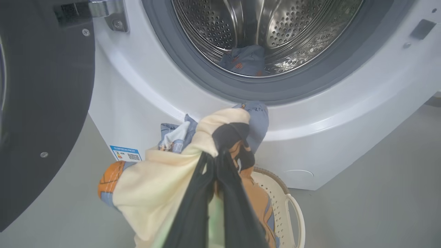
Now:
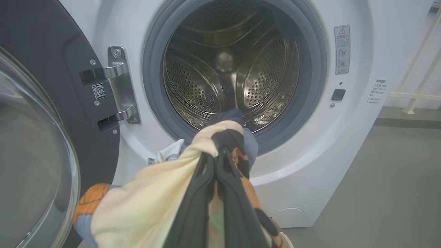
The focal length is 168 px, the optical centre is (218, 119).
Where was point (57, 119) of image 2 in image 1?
out of view
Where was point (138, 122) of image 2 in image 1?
[125, 30]
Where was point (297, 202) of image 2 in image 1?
[311, 165]
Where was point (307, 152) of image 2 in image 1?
[346, 109]
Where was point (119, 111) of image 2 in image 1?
[92, 0]
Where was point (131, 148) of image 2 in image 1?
[117, 71]
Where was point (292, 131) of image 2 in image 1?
[339, 76]
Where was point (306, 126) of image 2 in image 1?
[359, 71]
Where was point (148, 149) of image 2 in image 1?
[140, 74]
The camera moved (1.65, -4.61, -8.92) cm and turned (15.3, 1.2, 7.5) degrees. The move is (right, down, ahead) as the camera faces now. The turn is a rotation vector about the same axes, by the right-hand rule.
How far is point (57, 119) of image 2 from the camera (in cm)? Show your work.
Match in image 1: out of view, so can't triangulate
Depth by eye ~ 18.8 cm
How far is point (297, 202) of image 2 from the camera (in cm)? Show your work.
Match in image 1: (311, 165)
Lens distortion: small
With the camera's turn undone = (311, 165) rotated by (-15.3, -1.2, -7.5) degrees = (325, 203)
Disparity in x = 325 - 297 = 28 px
Pixels from centre = 325 - 218 = 107 px
Depth = (focal length * move right - pixels from centre * move ahead) / disparity = (168 * 1.65 - 107 * (-8.92)) / 28 = (277.2 - (-954.44)) / 28 = 1231.64 / 28 = 44.0 cm
